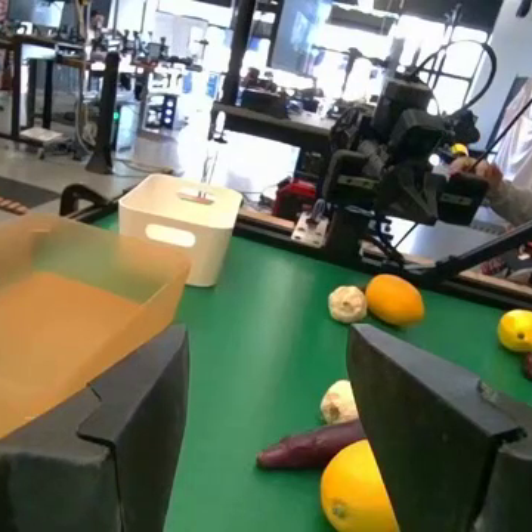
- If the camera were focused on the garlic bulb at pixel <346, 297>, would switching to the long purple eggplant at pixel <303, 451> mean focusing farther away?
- No
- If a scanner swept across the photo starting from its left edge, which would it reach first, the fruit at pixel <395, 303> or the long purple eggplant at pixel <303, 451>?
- The long purple eggplant
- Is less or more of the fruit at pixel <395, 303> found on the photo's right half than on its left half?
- More
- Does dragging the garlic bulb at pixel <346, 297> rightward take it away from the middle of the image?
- Yes
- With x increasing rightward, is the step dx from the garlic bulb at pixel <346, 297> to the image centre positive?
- No
